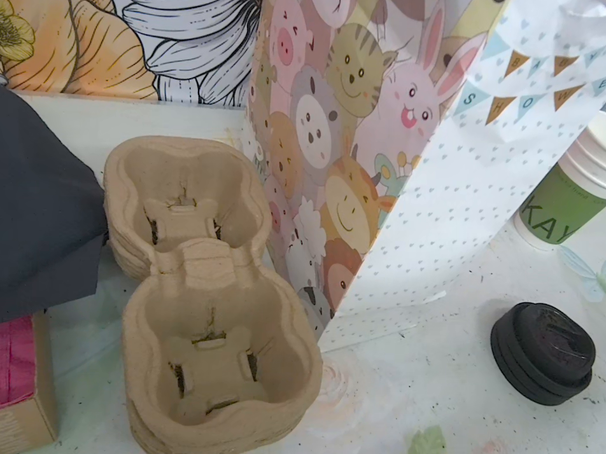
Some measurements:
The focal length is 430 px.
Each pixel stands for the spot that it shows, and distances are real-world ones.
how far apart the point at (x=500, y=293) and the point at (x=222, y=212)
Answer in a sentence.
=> The segment joining the point at (x=500, y=293) and the point at (x=222, y=212) has a length of 29.7 centimetres.
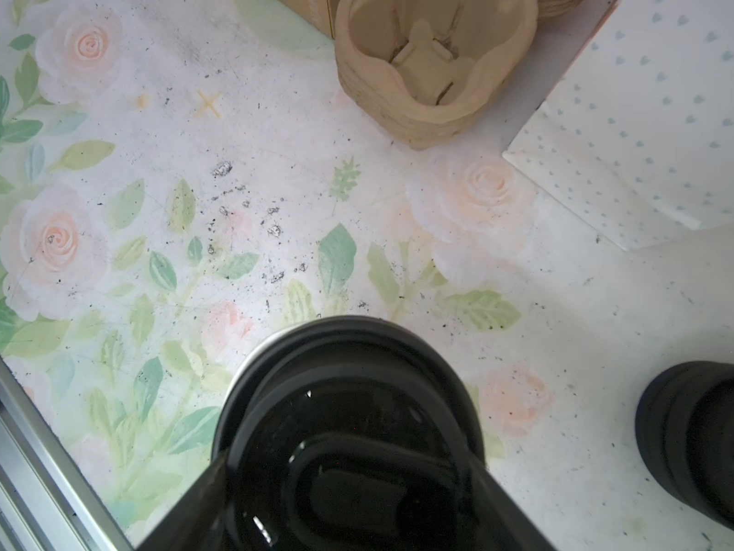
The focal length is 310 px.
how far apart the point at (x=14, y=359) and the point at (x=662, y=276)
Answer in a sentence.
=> The segment joining the point at (x=14, y=359) and the point at (x=662, y=276) has a length of 51.7 centimetres.
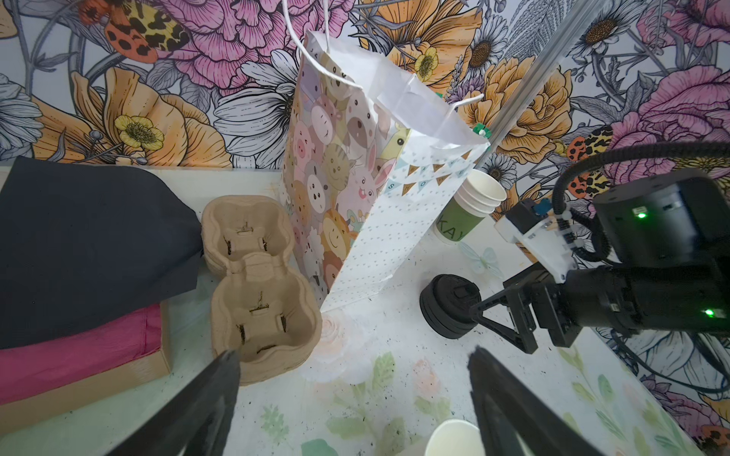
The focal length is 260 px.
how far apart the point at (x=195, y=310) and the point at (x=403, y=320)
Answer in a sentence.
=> The segment joining the point at (x=195, y=310) and the point at (x=403, y=320) has a length of 28.7 centimetres.
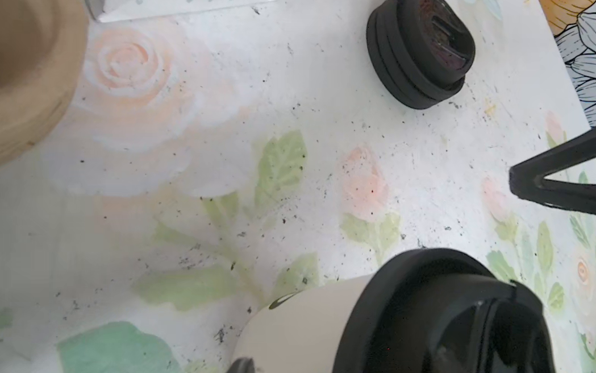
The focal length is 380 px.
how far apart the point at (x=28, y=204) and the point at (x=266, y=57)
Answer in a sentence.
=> The segment joining the point at (x=28, y=204) and the point at (x=266, y=57) has a length of 13.9 centimetres.
